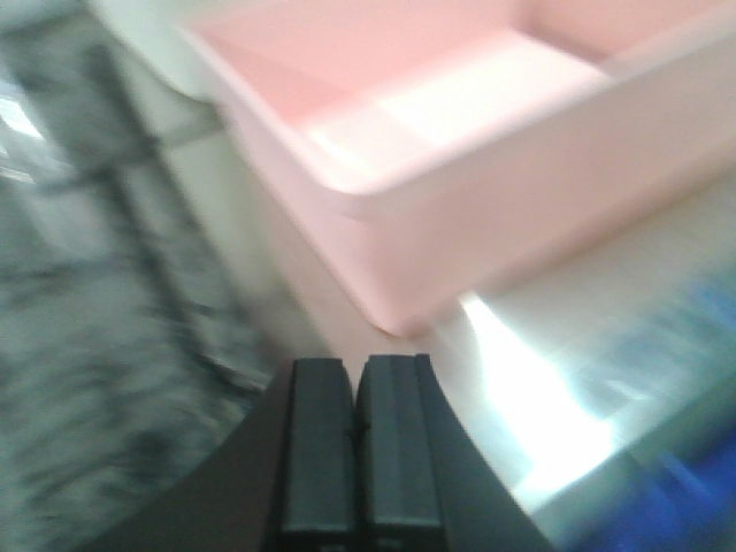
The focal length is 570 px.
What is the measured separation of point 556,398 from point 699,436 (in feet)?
0.18

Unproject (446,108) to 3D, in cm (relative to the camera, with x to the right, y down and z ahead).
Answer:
(7.0, -10.9, 43.7)

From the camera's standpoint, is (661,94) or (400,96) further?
(400,96)

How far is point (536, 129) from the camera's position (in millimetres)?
237

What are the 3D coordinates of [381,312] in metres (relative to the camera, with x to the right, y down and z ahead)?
(0.013, 0.030, 0.278)

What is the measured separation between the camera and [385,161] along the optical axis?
15.60 inches

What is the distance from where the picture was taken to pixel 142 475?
0.25 metres

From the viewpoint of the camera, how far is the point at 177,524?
2.50 inches

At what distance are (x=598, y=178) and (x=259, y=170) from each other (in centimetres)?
22.5

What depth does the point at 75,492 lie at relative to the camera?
25.1 centimetres

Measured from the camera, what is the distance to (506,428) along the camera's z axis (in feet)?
0.79

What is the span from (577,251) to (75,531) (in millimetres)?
272

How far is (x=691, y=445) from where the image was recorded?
0.22 meters

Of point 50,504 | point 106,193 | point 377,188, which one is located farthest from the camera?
point 106,193

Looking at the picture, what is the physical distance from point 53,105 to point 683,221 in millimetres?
564

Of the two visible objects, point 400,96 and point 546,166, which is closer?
point 546,166

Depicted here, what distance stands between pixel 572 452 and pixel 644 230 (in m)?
0.14

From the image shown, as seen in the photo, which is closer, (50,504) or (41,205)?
(50,504)

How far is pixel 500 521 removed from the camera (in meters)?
0.07

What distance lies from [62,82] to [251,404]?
1.650ft

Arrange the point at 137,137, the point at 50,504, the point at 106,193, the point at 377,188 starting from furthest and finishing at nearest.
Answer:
the point at 137,137, the point at 106,193, the point at 50,504, the point at 377,188

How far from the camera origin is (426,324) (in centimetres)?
29.0

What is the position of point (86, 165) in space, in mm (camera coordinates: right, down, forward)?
(-222, -71, 474)
